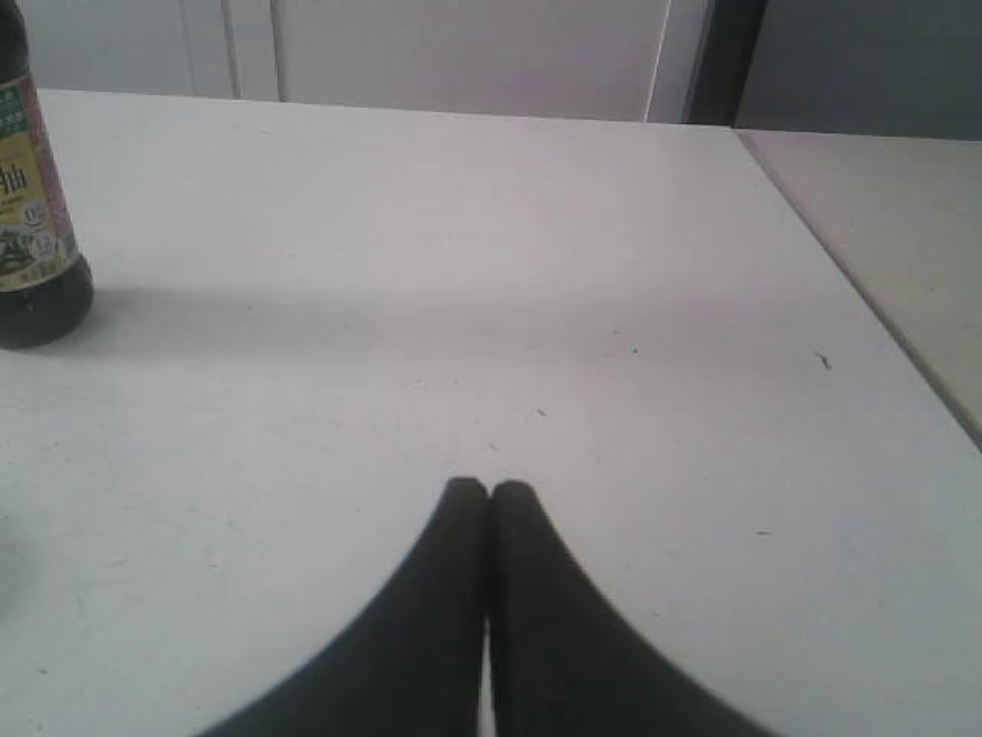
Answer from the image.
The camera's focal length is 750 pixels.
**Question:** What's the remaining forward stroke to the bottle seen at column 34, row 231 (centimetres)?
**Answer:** 25.4 cm

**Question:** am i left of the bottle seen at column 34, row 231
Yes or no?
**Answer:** no

